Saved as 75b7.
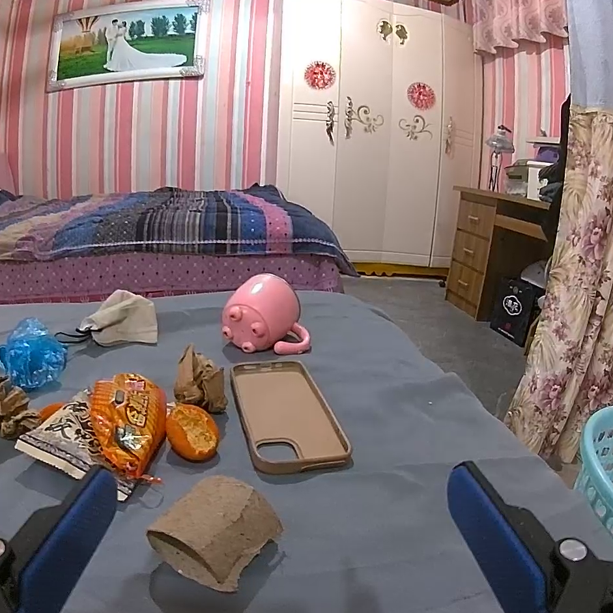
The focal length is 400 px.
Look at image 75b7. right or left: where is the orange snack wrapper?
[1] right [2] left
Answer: 2
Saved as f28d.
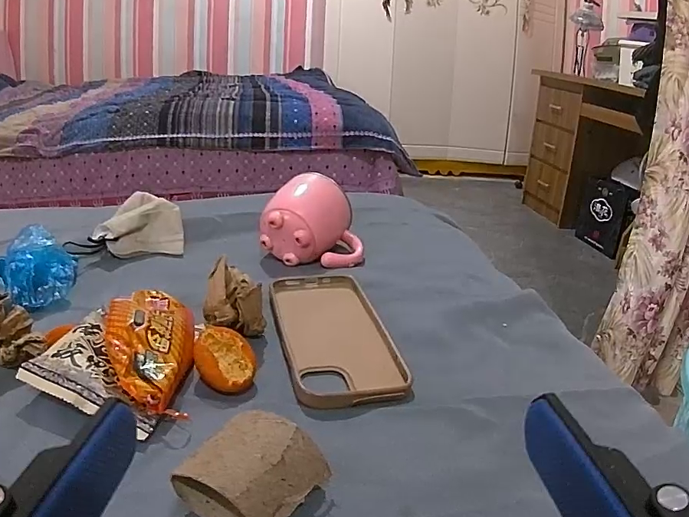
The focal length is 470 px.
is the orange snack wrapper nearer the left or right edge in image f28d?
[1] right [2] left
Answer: 2
